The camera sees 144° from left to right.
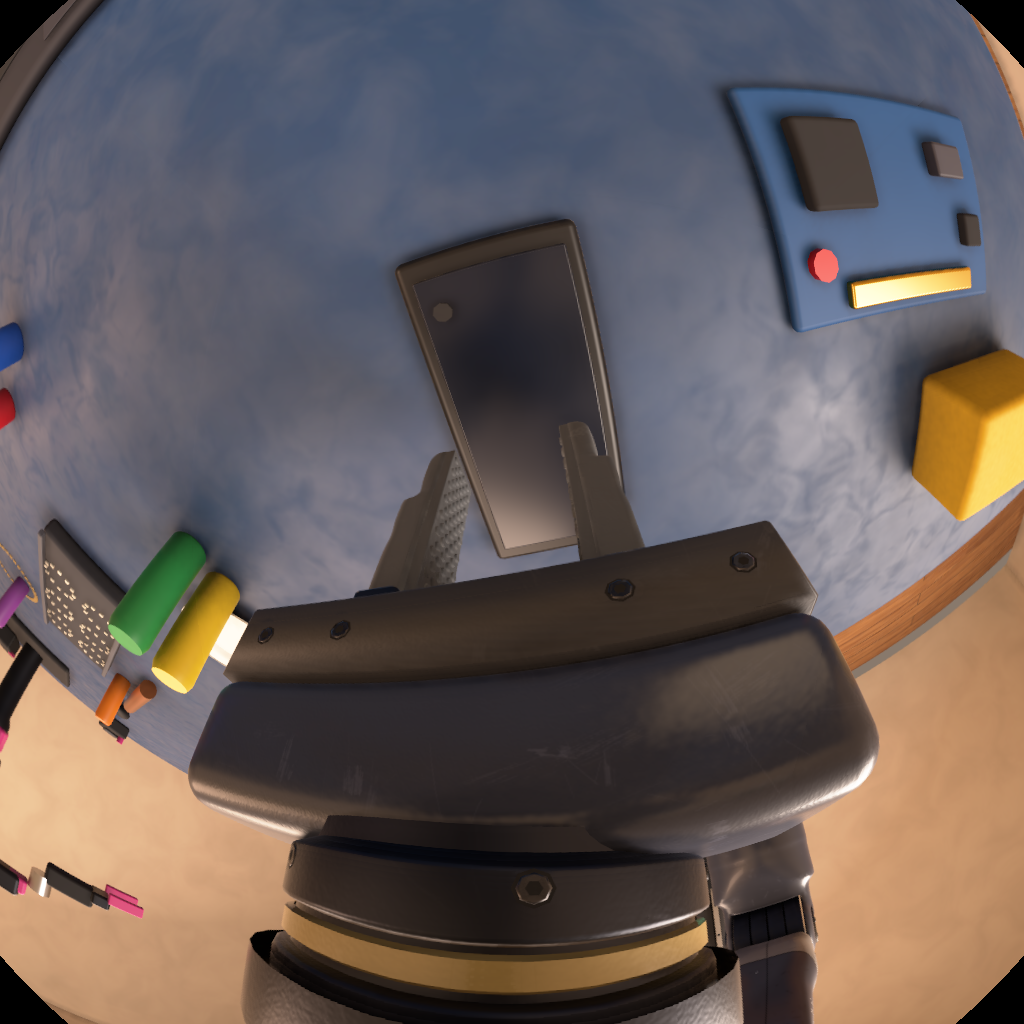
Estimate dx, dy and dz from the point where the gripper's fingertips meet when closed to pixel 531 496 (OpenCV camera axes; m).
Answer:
(0.009, 0.012, 0.044)

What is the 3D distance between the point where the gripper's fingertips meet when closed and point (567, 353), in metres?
0.050

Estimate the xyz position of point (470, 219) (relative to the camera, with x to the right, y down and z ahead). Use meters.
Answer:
(-0.016, -0.116, 0.133)

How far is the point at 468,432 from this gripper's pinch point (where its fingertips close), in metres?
0.035

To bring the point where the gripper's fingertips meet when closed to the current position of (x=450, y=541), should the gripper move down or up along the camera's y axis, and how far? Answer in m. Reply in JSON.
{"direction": "down", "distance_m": 0.029}

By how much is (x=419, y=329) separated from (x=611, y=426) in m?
0.094

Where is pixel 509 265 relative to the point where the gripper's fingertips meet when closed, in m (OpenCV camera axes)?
(-0.001, -0.074, -0.018)

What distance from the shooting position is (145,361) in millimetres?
157

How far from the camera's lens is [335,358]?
167 millimetres

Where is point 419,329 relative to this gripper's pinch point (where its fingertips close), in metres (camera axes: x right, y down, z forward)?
(-0.038, -0.055, -0.001)

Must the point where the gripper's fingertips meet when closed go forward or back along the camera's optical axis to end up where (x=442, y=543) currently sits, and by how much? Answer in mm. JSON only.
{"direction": "back", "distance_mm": 38}

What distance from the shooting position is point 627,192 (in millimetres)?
124

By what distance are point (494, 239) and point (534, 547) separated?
0.501ft

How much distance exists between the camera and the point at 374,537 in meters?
0.228

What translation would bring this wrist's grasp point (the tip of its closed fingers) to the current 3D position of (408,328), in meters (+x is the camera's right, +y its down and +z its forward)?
(-0.045, -0.059, 0.005)

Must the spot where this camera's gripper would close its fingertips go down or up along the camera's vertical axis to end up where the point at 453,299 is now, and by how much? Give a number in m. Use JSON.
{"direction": "up", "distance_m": 0.063}

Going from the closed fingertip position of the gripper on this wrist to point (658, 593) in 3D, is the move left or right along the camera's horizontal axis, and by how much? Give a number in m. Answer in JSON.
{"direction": "right", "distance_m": 0.022}

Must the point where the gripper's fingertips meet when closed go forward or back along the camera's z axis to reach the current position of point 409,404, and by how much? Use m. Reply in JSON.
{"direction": "forward", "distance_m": 0.026}

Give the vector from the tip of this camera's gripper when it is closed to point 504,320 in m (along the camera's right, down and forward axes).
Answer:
(-0.003, -0.056, -0.005)

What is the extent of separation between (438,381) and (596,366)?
6.7cm
